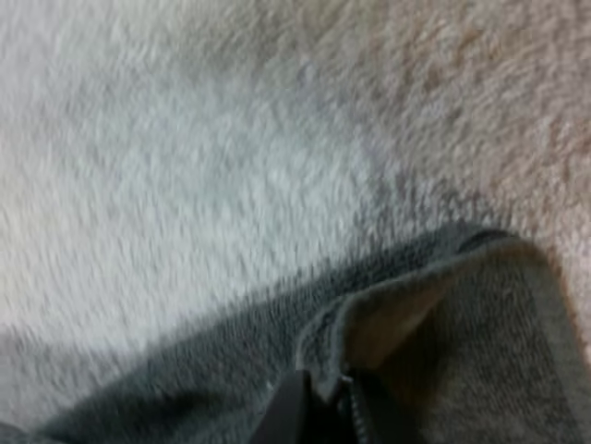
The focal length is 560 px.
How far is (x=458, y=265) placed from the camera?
130mm

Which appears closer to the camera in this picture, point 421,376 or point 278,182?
point 421,376

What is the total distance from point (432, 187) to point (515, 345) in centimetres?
4.9

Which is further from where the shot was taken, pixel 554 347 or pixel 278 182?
pixel 278 182

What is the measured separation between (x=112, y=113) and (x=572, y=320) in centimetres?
15.9

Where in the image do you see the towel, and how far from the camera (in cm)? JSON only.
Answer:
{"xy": [443, 343], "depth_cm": 13.4}

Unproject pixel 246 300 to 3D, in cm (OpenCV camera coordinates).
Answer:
(-1.6, 2.0, 16.2)

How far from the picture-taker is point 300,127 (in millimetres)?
176

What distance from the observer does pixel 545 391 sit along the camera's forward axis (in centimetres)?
13.5

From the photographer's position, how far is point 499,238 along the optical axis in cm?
13.3

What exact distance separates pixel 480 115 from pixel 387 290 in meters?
0.058

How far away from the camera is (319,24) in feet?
0.533

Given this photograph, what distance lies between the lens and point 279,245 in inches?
5.96

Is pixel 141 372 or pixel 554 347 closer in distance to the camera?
pixel 554 347

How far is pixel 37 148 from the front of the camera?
21.7 cm

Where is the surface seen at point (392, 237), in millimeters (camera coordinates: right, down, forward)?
(22, 2, 139)

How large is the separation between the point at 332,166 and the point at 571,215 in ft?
0.221

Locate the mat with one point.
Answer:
[186, 185]

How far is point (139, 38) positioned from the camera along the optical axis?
0.601 ft
